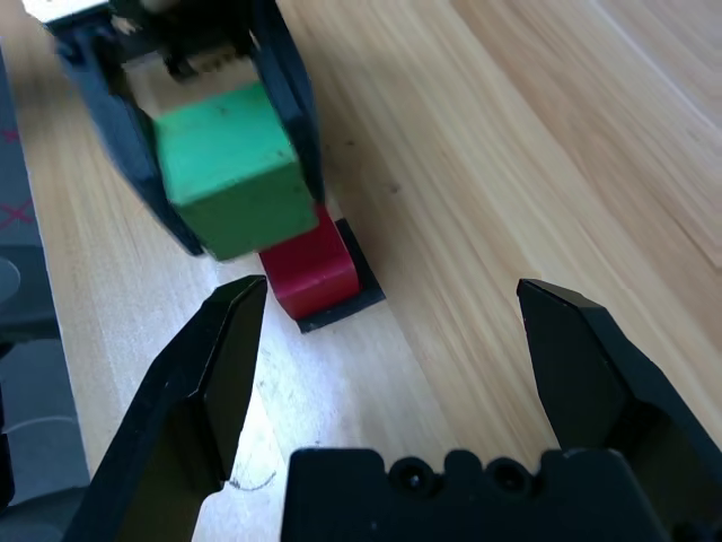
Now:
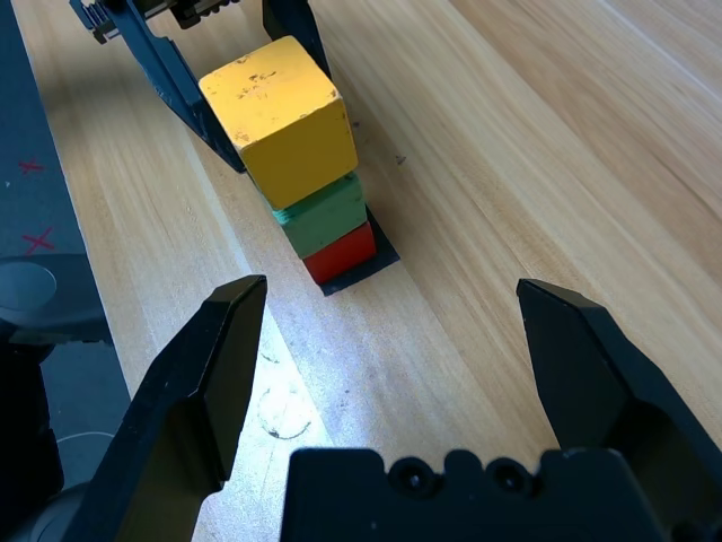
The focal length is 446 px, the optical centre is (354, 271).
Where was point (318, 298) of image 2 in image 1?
[294, 335]
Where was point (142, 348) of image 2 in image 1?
[98, 375]
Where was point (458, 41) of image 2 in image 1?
[467, 61]
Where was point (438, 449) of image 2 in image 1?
hidden
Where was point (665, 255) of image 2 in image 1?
[668, 320]
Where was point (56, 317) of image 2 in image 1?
[17, 315]
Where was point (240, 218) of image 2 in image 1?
hidden
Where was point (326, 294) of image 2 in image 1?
[303, 331]
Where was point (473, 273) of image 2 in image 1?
[463, 322]
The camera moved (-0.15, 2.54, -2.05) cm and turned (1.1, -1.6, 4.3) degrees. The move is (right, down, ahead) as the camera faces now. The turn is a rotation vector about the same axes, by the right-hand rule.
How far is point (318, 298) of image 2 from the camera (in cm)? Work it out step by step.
Same point in image 1: (294, 335)
Lens distortion: small
Corrected for the turn = (294, 335) rotated by (-1.1, 1.6, -4.3) degrees = (312, 347)
Shift in y = 347 − 298 = 49 px
Pixels from centre = 347 − 271 = 76 px
Depth = (focal length × move down − pixels from centre × move ahead) / shift = (446 × 2.54 − 76 × (-2.05)) / 49 = (1132.84 − (-155.8)) / 49 = 1288.64 / 49 = 26.3 cm
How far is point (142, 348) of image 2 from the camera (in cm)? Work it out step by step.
Same point in image 1: (98, 375)
Lens distortion: small
Corrected for the turn = (98, 375) rotated by (-1.1, 1.6, -4.3) degrees = (122, 401)
Shift in y = 401 − 348 = 53 px
Pixels from centre = 401 − 271 = 130 px
Depth = (focal length × move down − pixels from centre × move ahead) / shift = (446 × 2.54 − 130 × (-2.05)) / 53 = (1132.84 − (-266.5)) / 53 = 1399.34 / 53 = 26.4 cm
